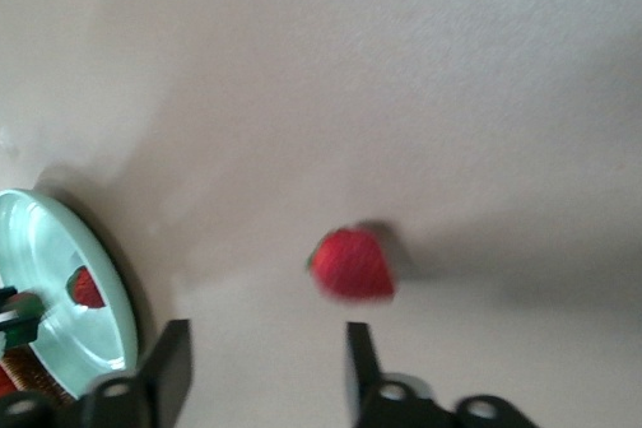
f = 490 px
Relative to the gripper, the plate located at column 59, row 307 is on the left.
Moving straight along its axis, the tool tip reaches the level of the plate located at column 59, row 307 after 30 cm.
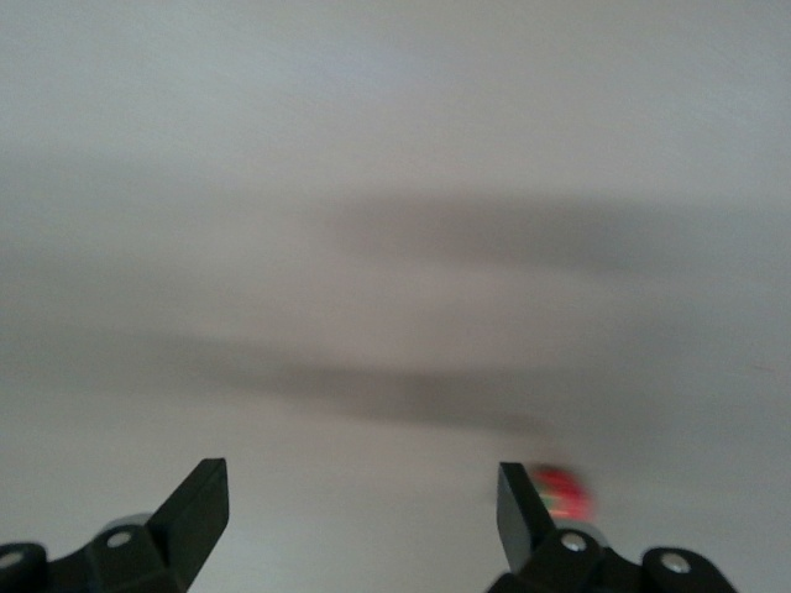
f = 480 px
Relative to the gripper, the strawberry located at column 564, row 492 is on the right.
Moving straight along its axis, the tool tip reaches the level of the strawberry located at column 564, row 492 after 9 cm.
